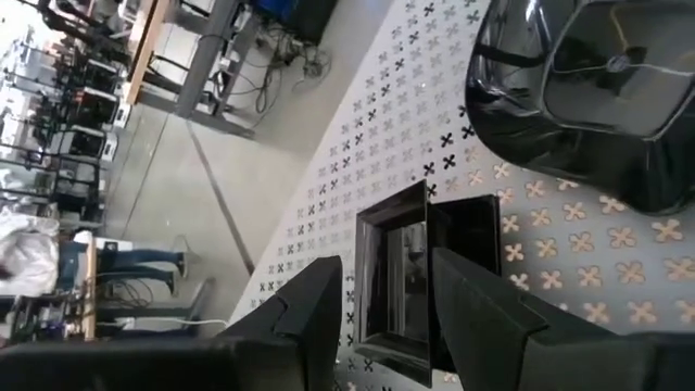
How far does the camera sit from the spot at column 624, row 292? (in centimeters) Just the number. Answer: 10.3
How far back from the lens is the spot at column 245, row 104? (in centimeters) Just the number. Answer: 267.3
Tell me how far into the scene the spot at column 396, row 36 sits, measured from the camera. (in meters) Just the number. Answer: 0.203
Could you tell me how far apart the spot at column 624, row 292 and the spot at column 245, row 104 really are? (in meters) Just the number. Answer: 2.816
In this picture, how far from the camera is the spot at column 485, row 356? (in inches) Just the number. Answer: 2.8
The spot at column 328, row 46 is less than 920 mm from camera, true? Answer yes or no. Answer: No.
